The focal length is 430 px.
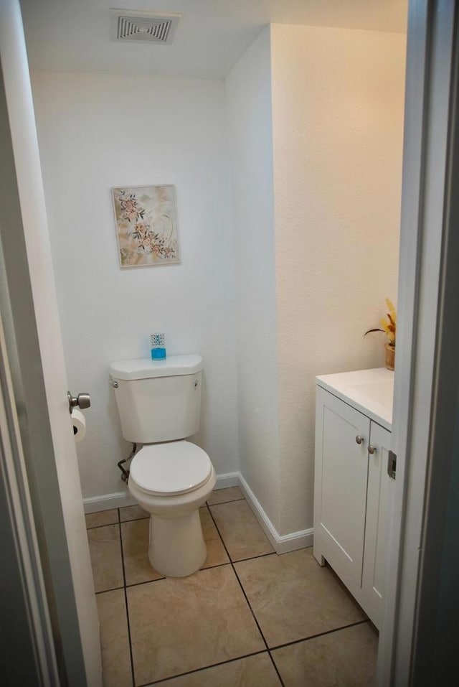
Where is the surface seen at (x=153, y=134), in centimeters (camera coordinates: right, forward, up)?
(-37, 207, 100)

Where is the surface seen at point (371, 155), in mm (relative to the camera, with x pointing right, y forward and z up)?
(584, 1770, 771)

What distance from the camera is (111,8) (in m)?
1.43

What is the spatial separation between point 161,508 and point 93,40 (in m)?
1.85

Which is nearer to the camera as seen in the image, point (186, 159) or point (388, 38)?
point (388, 38)

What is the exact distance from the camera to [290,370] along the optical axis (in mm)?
1855

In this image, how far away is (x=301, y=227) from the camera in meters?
1.75

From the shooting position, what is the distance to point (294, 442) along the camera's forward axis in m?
1.93

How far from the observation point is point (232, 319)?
2.37 m

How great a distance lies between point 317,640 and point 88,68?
8.15 feet

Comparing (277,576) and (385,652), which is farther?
(277,576)

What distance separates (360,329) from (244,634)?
1291mm

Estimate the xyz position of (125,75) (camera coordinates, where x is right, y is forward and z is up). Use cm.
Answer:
(-48, 198, 123)

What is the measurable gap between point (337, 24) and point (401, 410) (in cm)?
151

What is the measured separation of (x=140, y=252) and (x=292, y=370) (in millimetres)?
974

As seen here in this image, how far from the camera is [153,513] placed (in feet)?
5.93

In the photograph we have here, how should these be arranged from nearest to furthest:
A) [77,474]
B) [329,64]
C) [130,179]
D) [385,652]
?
[385,652]
[77,474]
[329,64]
[130,179]

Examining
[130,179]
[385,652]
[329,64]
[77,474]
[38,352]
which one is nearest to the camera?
[38,352]

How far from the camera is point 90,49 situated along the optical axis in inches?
67.9

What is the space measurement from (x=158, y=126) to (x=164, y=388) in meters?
1.26

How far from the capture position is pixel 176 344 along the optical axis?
2307mm

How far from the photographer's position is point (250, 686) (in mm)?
1395

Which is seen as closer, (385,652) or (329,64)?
(385,652)
